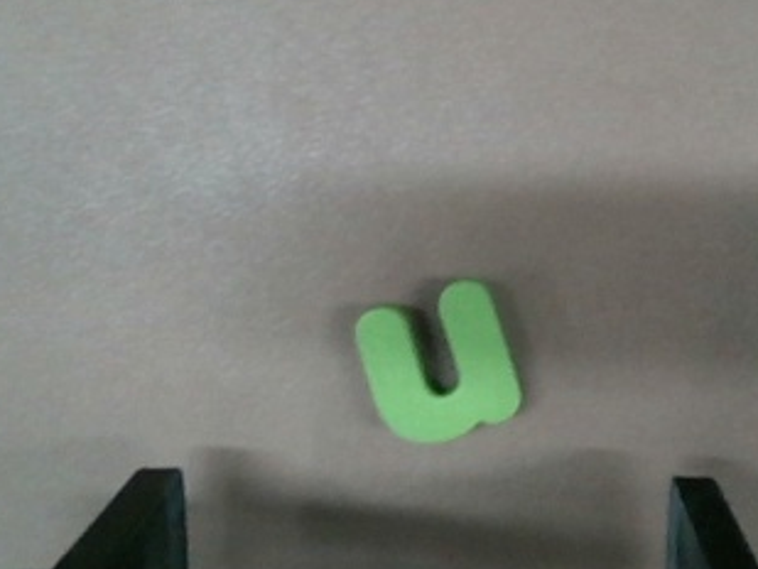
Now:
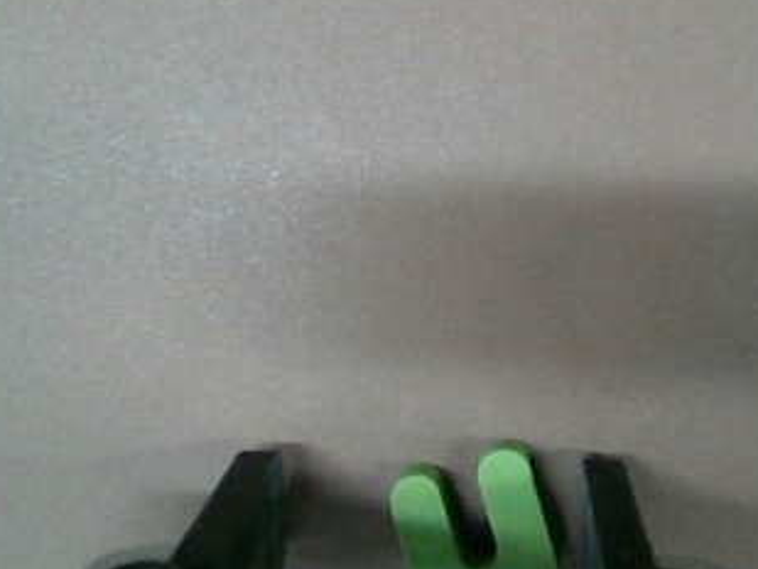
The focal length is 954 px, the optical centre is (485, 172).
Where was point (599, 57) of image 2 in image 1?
out of view
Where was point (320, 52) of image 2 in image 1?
out of view
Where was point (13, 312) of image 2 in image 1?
out of view
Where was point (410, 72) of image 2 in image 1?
out of view
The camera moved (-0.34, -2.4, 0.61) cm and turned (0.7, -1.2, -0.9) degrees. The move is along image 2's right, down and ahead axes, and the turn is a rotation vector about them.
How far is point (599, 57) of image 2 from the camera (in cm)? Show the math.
Match in image 1: out of view, so can't triangulate
Estimated depth ≈ 16.1 cm
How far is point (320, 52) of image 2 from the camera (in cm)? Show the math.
Match in image 1: out of view, so can't triangulate
Estimated depth ≈ 16.3 cm
